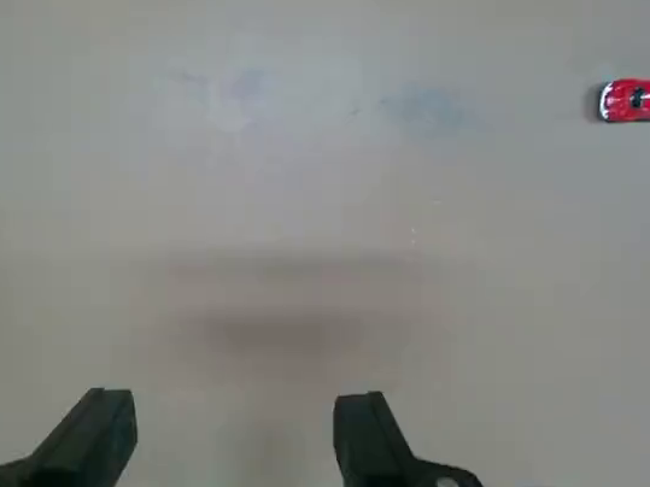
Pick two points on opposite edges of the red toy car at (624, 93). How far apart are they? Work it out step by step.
True size ≈ 4.7 cm
Edge pixels: (624, 78), (624, 121)
Size in the image = 121 - 78 = 43 px
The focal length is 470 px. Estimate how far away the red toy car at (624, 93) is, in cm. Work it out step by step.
Depth = focal length · true size / size in the image = 470 · 4.7 / 43 = 51.4 cm
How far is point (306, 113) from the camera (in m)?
0.55
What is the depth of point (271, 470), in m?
0.64
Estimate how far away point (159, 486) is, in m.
0.65
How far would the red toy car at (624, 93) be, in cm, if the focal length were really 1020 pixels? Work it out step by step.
Depth = focal length · true size / size in the image = 1020 · 4.7 / 43 = 111.5 cm
